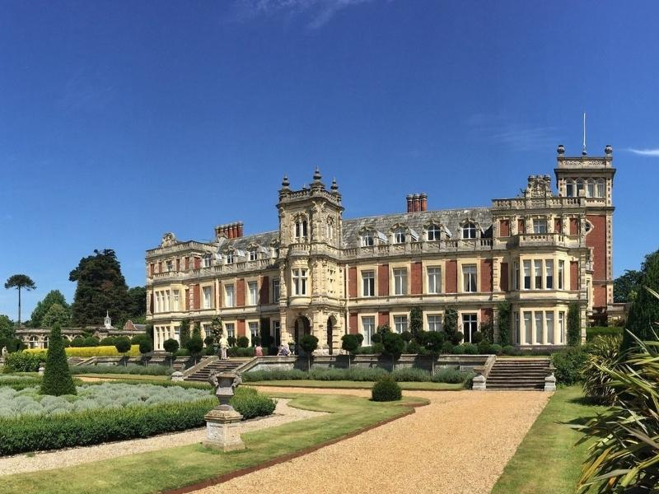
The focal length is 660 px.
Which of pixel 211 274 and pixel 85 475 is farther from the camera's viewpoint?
pixel 211 274

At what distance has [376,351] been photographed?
1489 inches

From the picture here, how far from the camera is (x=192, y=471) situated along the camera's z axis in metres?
11.8

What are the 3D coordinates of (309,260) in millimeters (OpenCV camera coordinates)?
(-1313, 885, 42938)

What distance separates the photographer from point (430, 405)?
23.0m

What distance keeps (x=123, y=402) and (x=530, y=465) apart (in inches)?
530

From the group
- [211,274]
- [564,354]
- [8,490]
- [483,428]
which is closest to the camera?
[8,490]

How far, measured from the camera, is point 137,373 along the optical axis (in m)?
41.8

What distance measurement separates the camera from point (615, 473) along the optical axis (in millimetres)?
6051

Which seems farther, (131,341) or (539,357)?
(131,341)

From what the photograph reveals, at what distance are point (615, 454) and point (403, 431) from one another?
10938 millimetres

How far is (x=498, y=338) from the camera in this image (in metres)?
39.5

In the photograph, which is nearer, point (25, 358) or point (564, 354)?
point (564, 354)

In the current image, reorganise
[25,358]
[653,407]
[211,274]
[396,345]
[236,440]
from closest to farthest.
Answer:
[653,407], [236,440], [396,345], [25,358], [211,274]

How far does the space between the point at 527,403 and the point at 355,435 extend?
8898mm

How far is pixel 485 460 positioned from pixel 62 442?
30.3 feet

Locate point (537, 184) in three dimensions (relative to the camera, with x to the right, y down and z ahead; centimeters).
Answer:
(1263, -383, 4006)

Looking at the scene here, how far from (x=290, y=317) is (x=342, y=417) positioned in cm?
2457

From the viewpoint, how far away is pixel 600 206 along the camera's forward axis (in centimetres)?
4838

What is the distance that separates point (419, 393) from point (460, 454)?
14296 mm

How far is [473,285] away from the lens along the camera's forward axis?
136ft

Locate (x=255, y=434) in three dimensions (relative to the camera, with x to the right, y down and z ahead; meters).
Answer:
(-1.79, 4.54, 16.00)

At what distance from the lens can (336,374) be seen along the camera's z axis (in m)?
34.9
